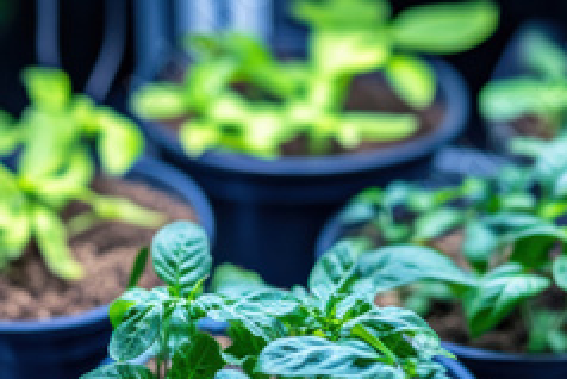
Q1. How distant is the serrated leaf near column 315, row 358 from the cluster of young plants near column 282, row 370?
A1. 1.2 centimetres

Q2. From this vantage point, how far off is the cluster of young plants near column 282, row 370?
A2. 52.2 centimetres

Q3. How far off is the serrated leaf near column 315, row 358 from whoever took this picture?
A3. 52.8 centimetres

